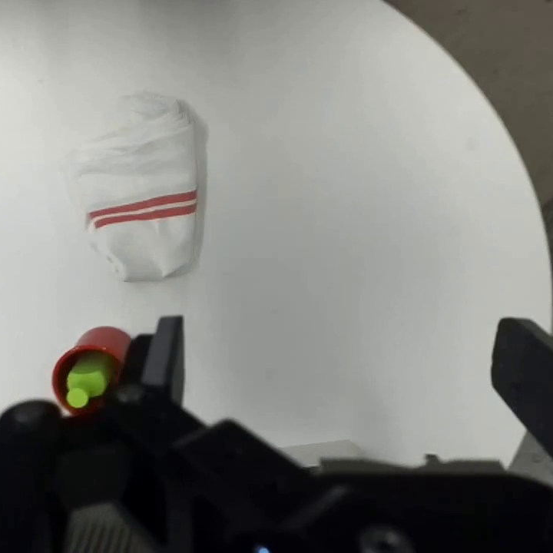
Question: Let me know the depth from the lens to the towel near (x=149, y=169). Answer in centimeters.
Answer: Around 61.7 cm.

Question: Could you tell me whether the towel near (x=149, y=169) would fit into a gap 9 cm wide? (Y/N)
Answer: N

